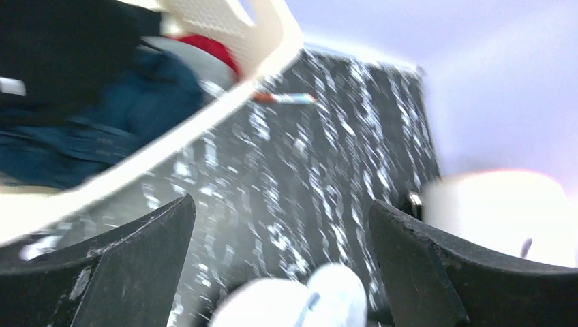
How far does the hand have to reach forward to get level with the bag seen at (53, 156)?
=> 12.3 cm.
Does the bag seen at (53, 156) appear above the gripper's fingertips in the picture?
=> Yes.
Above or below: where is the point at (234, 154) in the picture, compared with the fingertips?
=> Above.
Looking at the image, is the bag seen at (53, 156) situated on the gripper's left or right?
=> Left.
